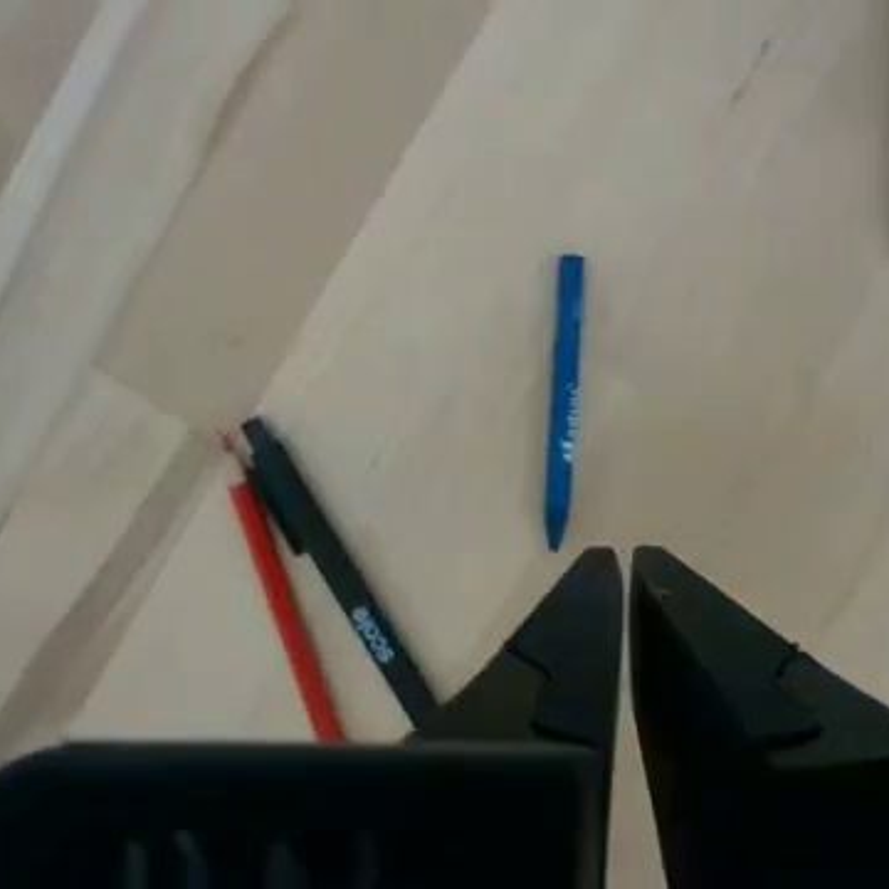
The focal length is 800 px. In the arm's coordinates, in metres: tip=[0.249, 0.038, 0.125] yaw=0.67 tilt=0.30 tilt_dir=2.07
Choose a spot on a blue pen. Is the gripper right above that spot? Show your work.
Blue pen: at (564, 393)
Spot straight below the gripper: (562, 494)
Gap right in the picture ≈ 0.001 m
Gap up in the picture ≈ 0.030 m
Picture right, in the arm's axes = (cos(yaw), sin(yaw)) = (cos(0.67), sin(0.67)) = (0.784, 0.621)
Picture up, in the arm's axes = (-sin(yaw), cos(yaw)) = (-0.621, 0.784)
Move = gap right × picture right + gap up × picture up = 0.001 × (0.784, 0.621) + 0.030 × (-0.621, 0.784) = (-0.018, 0.024) m
Target = tip + move = (0.249, 0.038) + (-0.018, 0.024) = (0.231, 0.062) m
Length of the move = √((-0.018)² + 0.024²) = 0.030 m
Lined up (within 0.02 m)? 0.030 ≥ 0.02, so no
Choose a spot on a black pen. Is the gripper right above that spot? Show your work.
Black pen: at (337, 564)
Spot straight below the gripper: (562, 494)
Gap right in the picture ≈ -0.067 m
Gap up in the picture ≈ -0.021 m
Picture right, in the arm's axes = (cos(yaw), sin(yaw)) = (cos(0.67), sin(0.67)) = (0.784, 0.621)
Picture up, in the arm's axes = (-sin(yaw), cos(yaw)) = (-0.621, 0.784)
Move = gap right × picture right + gap up × picture up = -0.067 × (0.784, 0.621) + (-0.021) × (-0.621, 0.784) = (-0.039, -0.058) m
Target = tip + move = (0.249, 0.038) + (-0.039, -0.058) = (0.210, -0.020) m
Length of the move = √((-0.039)² + (-0.058)²) = 0.070 m
Lined up (within 0.02 m)? 0.070 ≥ 0.02, so no
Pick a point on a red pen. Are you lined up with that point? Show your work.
Red pen: at (280, 616)
Spot straight below the gripper: (562, 494)
Gap right in the picture ≈ -0.085 m
Gap up in the picture ≈ -0.037 m
Picture right, in the arm's axes = (cos(yaw), sin(yaw)) = (cos(0.67), sin(0.67)) = (0.784, 0.621)
Picture up, in the arm's axes = (-sin(yaw), cos(yaw)) = (-0.621, 0.784)
Move = gap right × picture right + gap up × picture up = -0.085 × (0.784, 0.621) + (-0.037) × (-0.621, 0.784) = (-0.044, -0.082) m
Target = tip + move = (0.249, 0.038) + (-0.044, -0.082) = (0.205, -0.044) m
Length of the move = √((-0.044)² + (-0.082)²) = 0.093 m
Lined up (within 0.02 m)? 0.093 ≥ 0.02, so no
